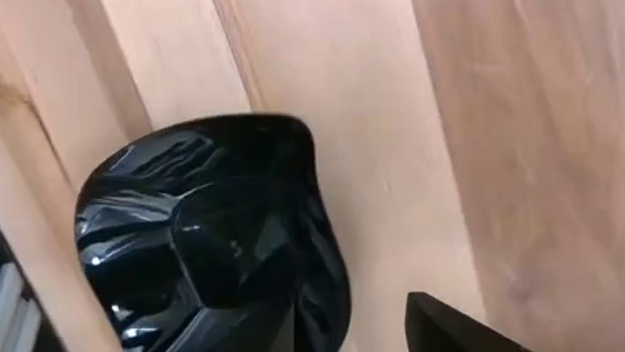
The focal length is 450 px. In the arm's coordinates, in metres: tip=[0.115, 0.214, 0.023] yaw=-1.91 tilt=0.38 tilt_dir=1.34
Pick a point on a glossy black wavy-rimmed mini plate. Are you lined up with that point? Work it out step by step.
Glossy black wavy-rimmed mini plate: at (204, 239)
Where the gripper would land: (387, 253)
Gap right in the picture ≈ -0.045 m
Gap up in the picture ≈ 0.010 m
Picture right, in the arm's axes = (cos(yaw), sin(yaw)) = (cos(-1.91), sin(-1.91)) = (-0.333, -0.943)
Picture up, in the arm's axes = (-sin(yaw), cos(yaw)) = (0.943, -0.333)
Move = gap right × picture right + gap up × picture up = -0.045 × (-0.333, -0.943) + 0.010 × (0.943, -0.333) = (0.024, 0.039) m
New position = tip + move = (0.115, 0.214) + (0.024, 0.039) = (0.139, 0.253) m
Length of the move = √(0.024² + 0.039²) = 0.046 m
Lined up (within 0.02 m)? 0.046 ≥ 0.02, so no
